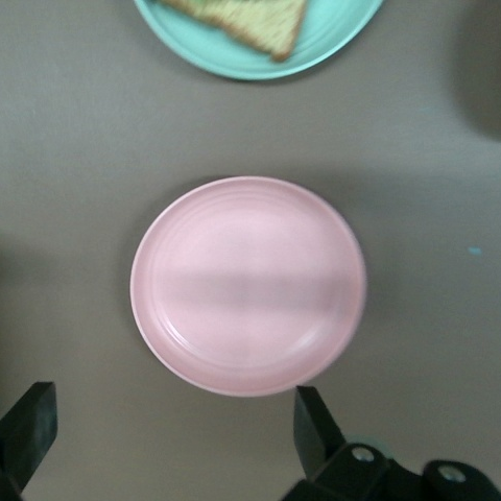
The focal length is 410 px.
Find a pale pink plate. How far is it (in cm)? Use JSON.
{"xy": [247, 276], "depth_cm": 36.2}
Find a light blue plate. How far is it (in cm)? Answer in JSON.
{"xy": [334, 21], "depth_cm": 29.6}
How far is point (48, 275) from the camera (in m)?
0.37
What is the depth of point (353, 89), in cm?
32.0
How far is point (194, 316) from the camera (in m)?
0.37
